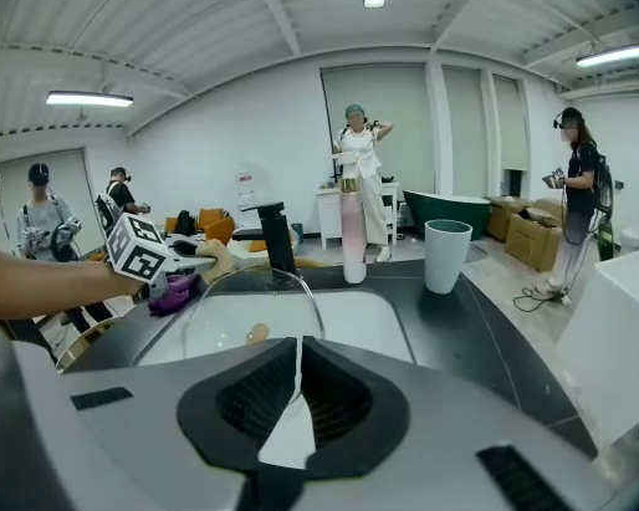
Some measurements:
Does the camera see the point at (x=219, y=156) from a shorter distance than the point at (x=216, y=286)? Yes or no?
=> No.
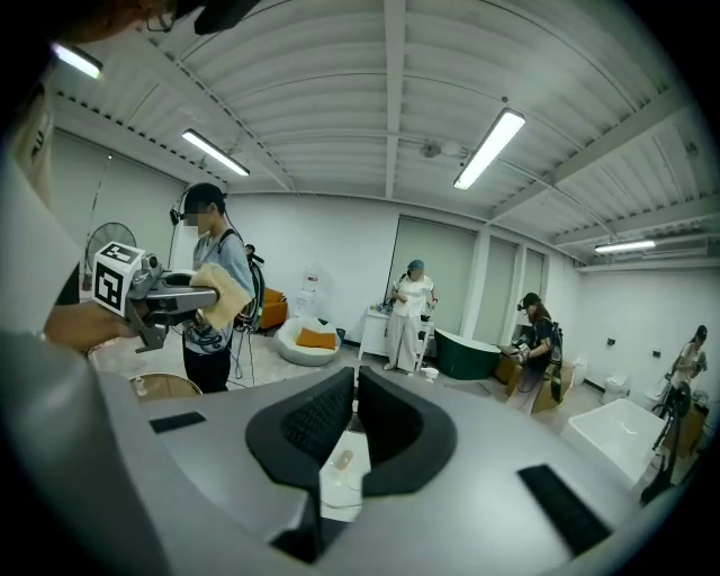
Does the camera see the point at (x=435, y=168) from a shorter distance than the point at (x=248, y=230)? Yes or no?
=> Yes.
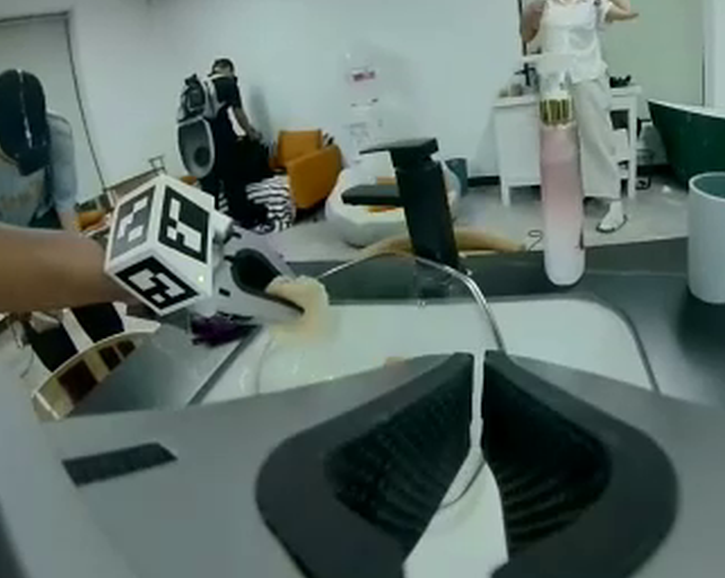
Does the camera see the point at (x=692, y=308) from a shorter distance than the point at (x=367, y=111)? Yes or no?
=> Yes.
